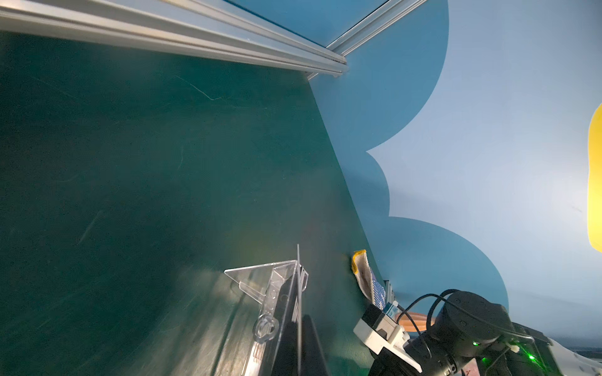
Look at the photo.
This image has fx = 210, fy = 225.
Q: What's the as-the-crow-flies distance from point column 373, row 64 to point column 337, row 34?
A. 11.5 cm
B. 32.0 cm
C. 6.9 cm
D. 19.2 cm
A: A. 11.5 cm
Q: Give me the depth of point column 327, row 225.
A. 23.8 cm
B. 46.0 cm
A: B. 46.0 cm
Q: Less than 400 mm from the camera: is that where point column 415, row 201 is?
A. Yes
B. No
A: B. No
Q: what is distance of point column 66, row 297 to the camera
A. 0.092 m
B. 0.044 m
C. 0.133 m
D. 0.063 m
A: C. 0.133 m
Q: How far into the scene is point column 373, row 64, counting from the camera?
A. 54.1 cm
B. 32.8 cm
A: A. 54.1 cm
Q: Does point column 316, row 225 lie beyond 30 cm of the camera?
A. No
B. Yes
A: B. Yes
